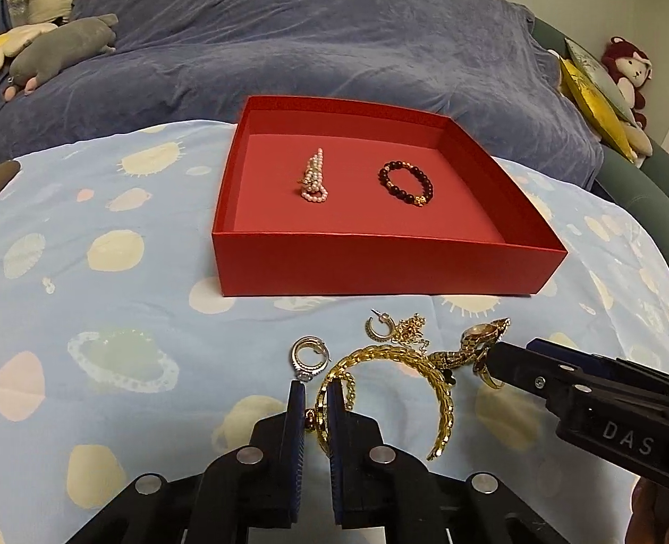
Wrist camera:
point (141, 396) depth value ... 13.7cm.
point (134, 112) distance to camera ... 64.8cm.
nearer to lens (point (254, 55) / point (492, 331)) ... Point (492, 331).
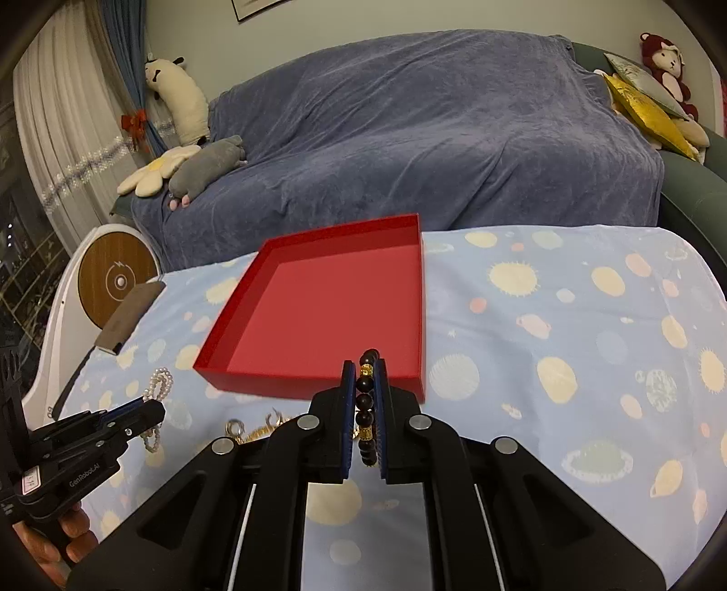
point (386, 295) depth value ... 33.4cm.
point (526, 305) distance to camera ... 27.1cm.
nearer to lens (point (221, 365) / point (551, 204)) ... Point (221, 365).
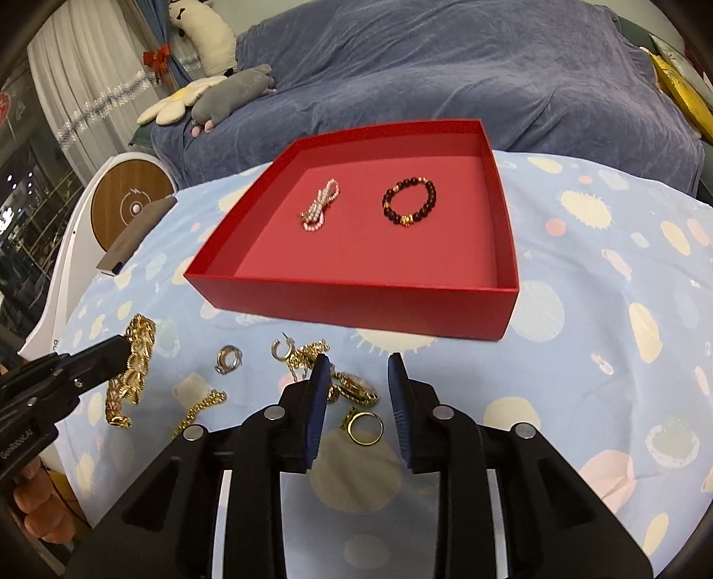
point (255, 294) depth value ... 18.1cm.
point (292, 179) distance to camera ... 33.1cm.
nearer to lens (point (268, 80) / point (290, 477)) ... Point (290, 477).
